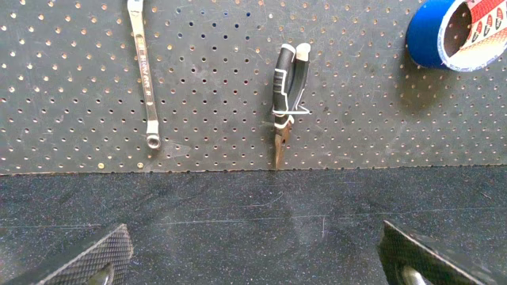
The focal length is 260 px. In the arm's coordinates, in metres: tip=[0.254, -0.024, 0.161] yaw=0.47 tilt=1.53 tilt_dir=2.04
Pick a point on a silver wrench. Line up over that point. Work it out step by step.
Silver wrench: at (154, 145)
Spot straight below the gripper: below the picture
Offset right in the picture ≈ -0.132 m
Offset up in the picture ≈ 0.216 m
Picture right, in the arm's axes = (cos(yaw), sin(yaw)) = (cos(0.47), sin(0.47)) = (0.892, 0.453)
Picture up, in the arm's axes = (-sin(yaw), cos(yaw)) = (-0.453, 0.892)
Move = offset right × picture right + offset up × picture up = -0.132 × (0.892, 0.453) + 0.216 × (-0.453, 0.892) = (-0.216, 0.133) m
Target = tip + move = (0.254, -0.024) + (-0.216, 0.133) = (0.038, 0.109) m
Distance to move = √((-0.216)² + 0.133²) = 0.254 m
Lined up already (within 0.02 m)? 0.254 ≥ 0.02, so no
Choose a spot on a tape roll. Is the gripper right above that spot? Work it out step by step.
Tape roll: at (456, 32)
Spot straight below the gripper: below the picture
Offset right in the picture ≈ 0.233 m
Offset up in the picture ≈ 0.290 m
Picture right, in the arm's axes = (cos(yaw), sin(yaw)) = (cos(0.47), sin(0.47)) = (0.892, 0.453)
Picture up, in the arm's axes = (-sin(yaw), cos(yaw)) = (-0.453, 0.892)
Move = offset right × picture right + offset up × picture up = 0.233 × (0.892, 0.453) + 0.290 × (-0.453, 0.892) = (0.076, 0.364) m
Target = tip + move = (0.254, -0.024) + (0.076, 0.364) = (0.330, 0.340) m
Distance to move = √(0.076² + 0.364²) = 0.372 m
Lined up (within 0.02 m)? 0.372 ≥ 0.02, so no
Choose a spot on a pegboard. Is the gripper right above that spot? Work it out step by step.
Pegboard: at (402, 115)
Spot straight below the gripper: below the picture
Offset right in the picture ≈ 0.204 m
Offset up in the picture ≈ 0.284 m
Picture right, in the arm's axes = (cos(yaw), sin(yaw)) = (cos(0.47), sin(0.47)) = (0.892, 0.453)
Picture up, in the arm's axes = (-sin(yaw), cos(yaw)) = (-0.453, 0.892)
Move = offset right × picture right + offset up × picture up = 0.204 × (0.892, 0.453) + 0.284 × (-0.453, 0.892) = (0.053, 0.346) m
Target = tip + move = (0.254, -0.024) + (0.053, 0.346) = (0.307, 0.322) m
Distance to move = √(0.053² + 0.346²) = 0.350 m
Lined up (within 0.02 m)? 0.350 ≥ 0.02, so no
